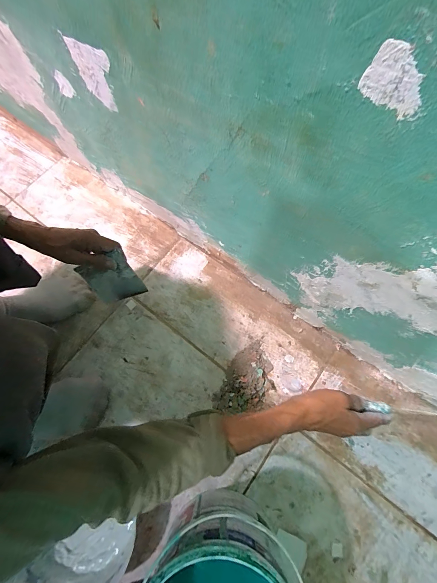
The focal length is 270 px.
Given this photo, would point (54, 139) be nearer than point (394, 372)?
No

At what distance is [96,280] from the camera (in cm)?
49.6

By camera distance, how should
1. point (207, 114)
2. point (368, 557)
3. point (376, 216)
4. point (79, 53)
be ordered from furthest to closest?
point (368, 557) → point (79, 53) → point (207, 114) → point (376, 216)

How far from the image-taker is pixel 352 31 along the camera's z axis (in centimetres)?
15.0

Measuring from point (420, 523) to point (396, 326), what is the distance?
1.115 feet

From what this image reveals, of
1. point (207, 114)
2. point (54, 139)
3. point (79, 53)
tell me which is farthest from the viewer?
point (54, 139)

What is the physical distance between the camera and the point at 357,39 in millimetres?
152

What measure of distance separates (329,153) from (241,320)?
367 millimetres

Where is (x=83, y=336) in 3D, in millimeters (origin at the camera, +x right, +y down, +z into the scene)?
(-274, 92, 542)

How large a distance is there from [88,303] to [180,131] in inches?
15.47

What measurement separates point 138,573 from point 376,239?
597mm

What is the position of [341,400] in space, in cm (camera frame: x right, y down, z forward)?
(17.0, 15.1, 36.9)

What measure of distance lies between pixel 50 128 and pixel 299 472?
88.6 cm

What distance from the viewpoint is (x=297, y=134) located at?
0.225 metres

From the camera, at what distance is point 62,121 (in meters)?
0.540

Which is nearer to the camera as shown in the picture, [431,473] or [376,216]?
[376,216]

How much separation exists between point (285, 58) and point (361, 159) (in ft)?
0.299

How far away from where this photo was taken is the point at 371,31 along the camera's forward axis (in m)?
0.145

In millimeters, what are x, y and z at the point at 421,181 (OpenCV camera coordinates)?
(147, -79, 193)

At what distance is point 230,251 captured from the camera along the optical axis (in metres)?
0.517

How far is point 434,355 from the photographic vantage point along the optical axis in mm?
353

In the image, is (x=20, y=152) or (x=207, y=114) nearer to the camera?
(x=207, y=114)

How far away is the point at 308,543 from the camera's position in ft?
1.369
